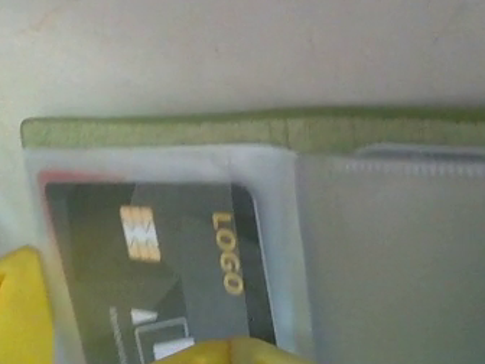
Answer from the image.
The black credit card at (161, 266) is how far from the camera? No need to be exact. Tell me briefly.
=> About 13 cm from the camera.
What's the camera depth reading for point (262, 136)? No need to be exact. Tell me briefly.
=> Close to 10 cm.
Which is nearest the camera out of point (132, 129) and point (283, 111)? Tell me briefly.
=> Closer: point (283, 111)
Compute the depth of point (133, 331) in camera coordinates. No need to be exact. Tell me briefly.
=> Estimated at 14 cm.
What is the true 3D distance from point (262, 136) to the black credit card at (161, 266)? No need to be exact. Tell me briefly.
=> ~4 cm
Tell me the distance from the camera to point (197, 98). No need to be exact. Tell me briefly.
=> Maybe 11 cm.
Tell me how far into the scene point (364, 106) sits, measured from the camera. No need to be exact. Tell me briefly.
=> About 9 cm from the camera.
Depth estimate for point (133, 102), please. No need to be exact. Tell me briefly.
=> About 12 cm.
